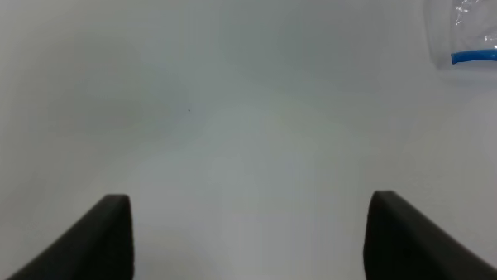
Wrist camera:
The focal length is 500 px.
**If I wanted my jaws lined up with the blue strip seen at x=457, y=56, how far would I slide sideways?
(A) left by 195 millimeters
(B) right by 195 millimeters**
B

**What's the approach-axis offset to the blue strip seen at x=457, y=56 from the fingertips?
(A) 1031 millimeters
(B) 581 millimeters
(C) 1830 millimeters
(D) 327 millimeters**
D

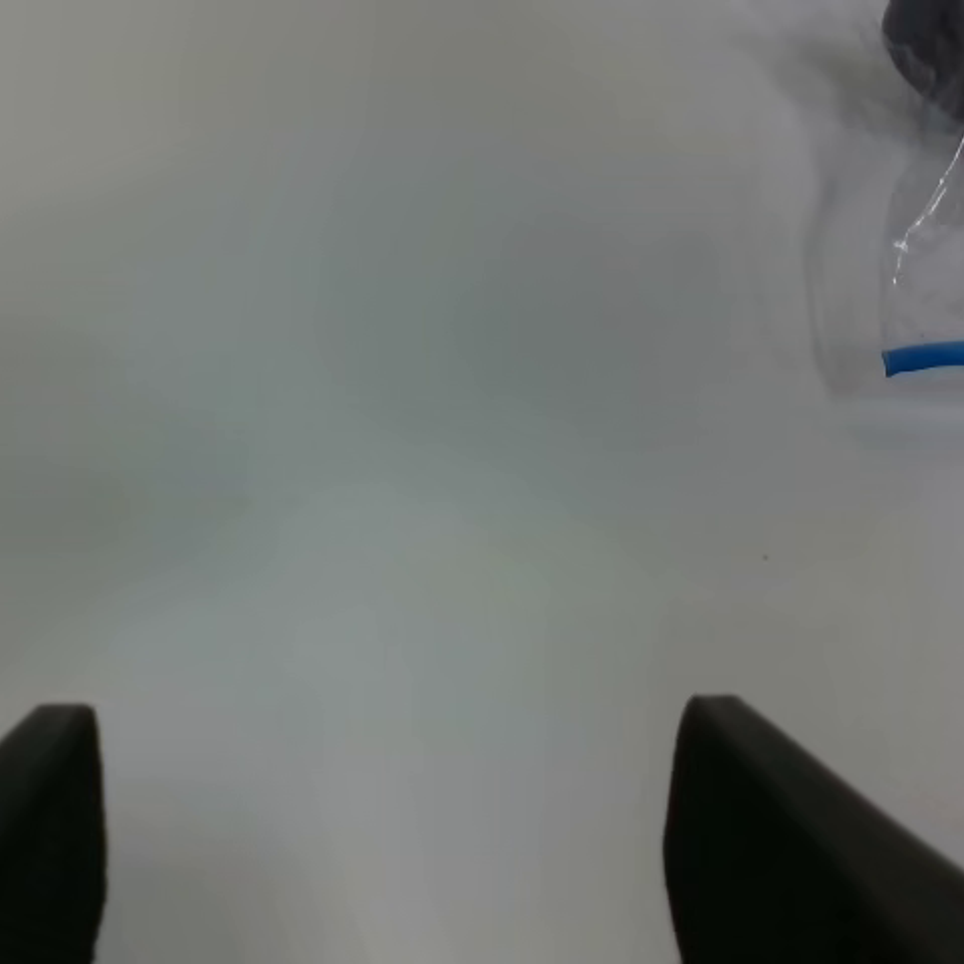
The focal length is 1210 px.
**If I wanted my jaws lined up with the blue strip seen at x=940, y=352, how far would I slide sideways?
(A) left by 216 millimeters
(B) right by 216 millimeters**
B

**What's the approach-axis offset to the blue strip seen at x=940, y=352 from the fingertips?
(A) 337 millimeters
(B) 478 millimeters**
A

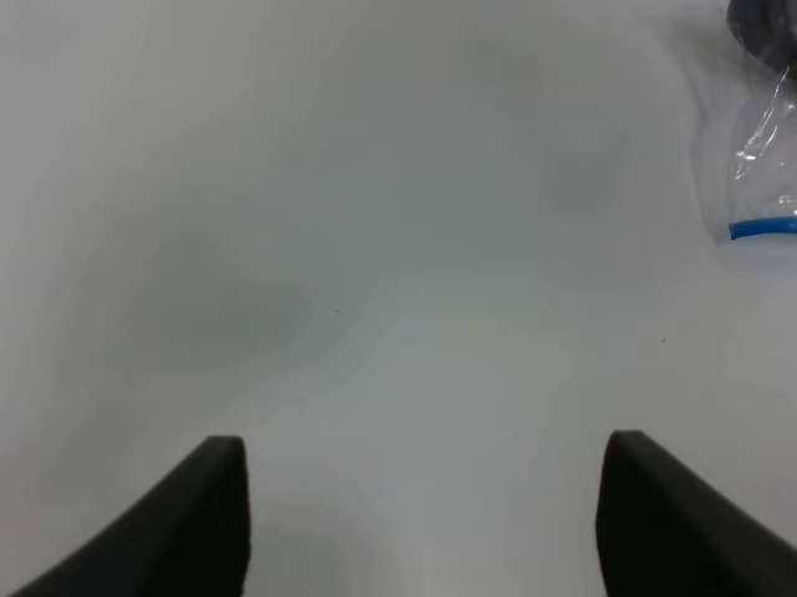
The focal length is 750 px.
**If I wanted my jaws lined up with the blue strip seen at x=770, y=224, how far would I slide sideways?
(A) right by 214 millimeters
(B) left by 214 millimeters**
A

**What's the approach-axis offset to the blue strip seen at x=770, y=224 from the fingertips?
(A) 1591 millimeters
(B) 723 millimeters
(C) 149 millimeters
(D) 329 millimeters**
D

